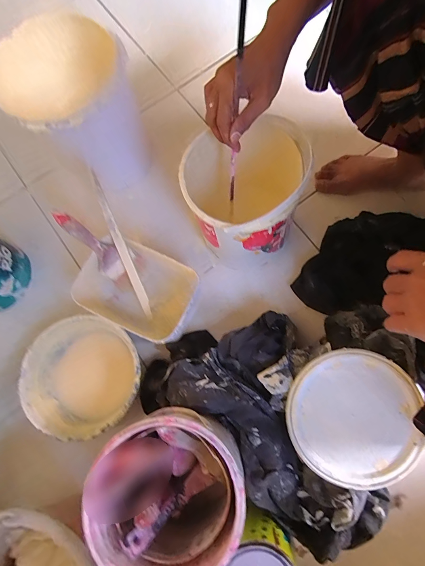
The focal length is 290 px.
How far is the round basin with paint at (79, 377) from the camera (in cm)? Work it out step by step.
Edge pixels: (79, 314), (79, 441)
Physical size across the view ~ 22.1 cm
Size in the image = 441 - 314 = 127 px
Distance from the camera = focal length * physical size / size in the image = 290 * 22.1 / 127 = 50.5 cm
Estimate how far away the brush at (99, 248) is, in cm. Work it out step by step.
Edge pixels: (57, 212), (118, 279)
Physical size across the view ~ 15.1 cm
Size in the image = sqrt((118 - 57)**2 + (279 - 212)**2) = 91 px
Distance from the camera = focal length * physical size / size in the image = 290 * 15.1 / 91 = 48.1 cm
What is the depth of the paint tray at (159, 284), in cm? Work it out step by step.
Edge pixels: (84, 263), (188, 315)
Physical size across the view ~ 21.1 cm
Size in the image = sqrt((188 - 84)**2 + (315 - 263)**2) = 116 px
Distance from the camera = focal length * physical size / size in the image = 290 * 21.1 / 116 = 52.8 cm
